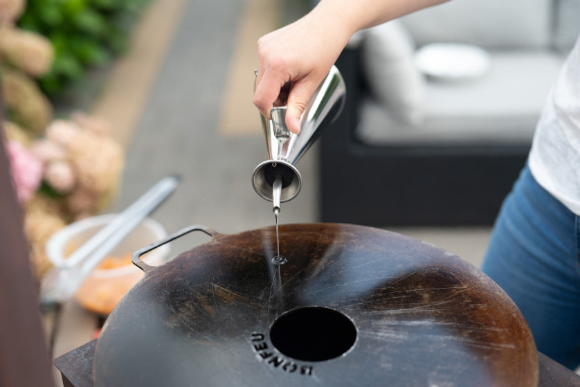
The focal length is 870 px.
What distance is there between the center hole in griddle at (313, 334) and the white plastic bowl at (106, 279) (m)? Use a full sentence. The distance separating the center hole in griddle at (313, 334) and the white plastic bowl at (106, 279) is roughly 0.695 m.
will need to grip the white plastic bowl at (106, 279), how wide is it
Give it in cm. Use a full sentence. In reality, the white plastic bowl at (106, 279) is 21.4 cm wide.
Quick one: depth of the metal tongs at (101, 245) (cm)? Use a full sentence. The metal tongs at (101, 245) has a depth from the camera of 152.7 cm.
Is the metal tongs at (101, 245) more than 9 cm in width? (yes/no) No.
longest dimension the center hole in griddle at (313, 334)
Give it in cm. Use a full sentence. Measured end to end, the center hole in griddle at (313, 334) is approximately 9.3 cm.
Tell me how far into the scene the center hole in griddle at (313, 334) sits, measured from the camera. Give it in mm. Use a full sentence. The distance between the lens and the center hole in griddle at (313, 334) is 944 mm.
